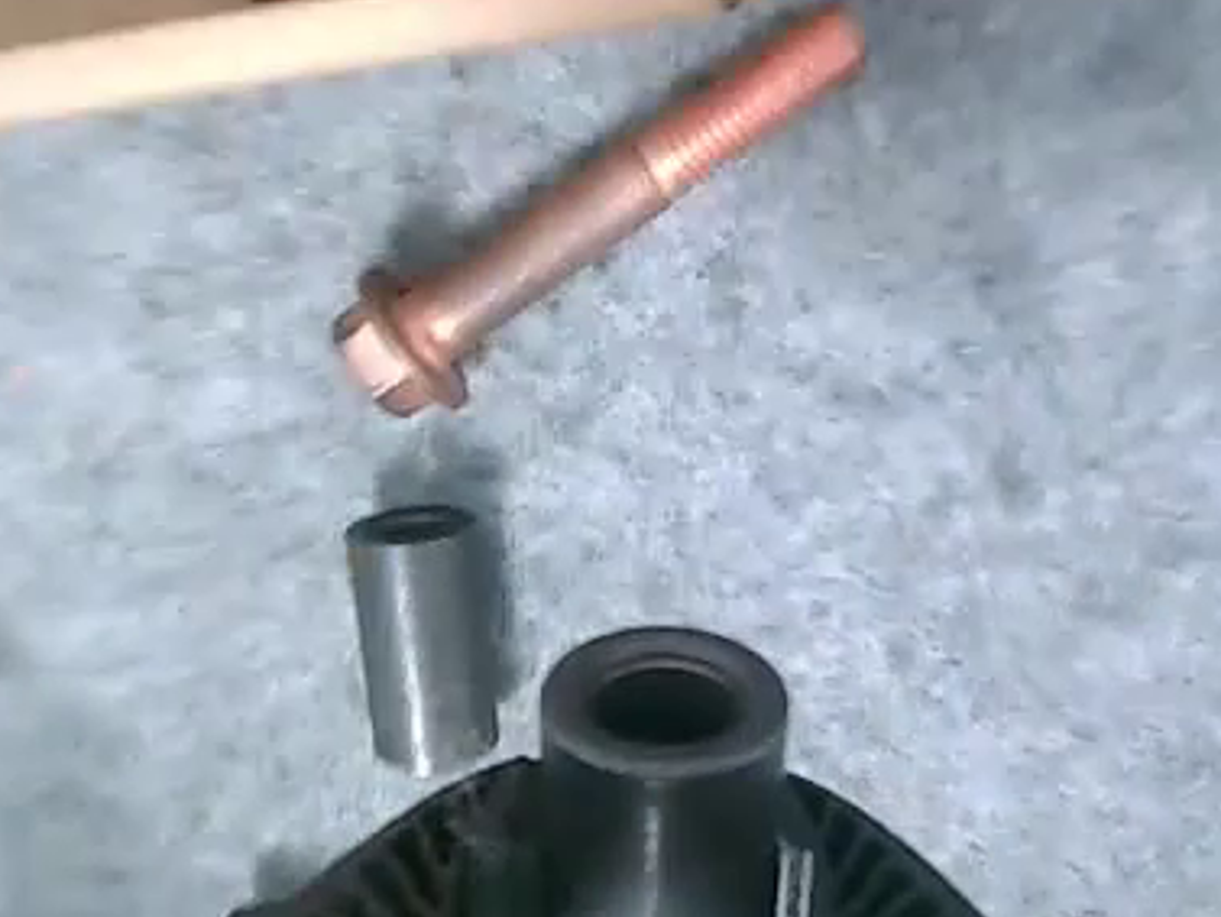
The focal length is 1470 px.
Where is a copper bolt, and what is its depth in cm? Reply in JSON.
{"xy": [597, 215], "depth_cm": 18.2}
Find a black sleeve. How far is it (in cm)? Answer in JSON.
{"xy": [652, 915], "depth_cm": 11.5}
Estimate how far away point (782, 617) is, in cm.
21.1
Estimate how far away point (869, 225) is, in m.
0.190
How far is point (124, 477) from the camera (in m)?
0.209
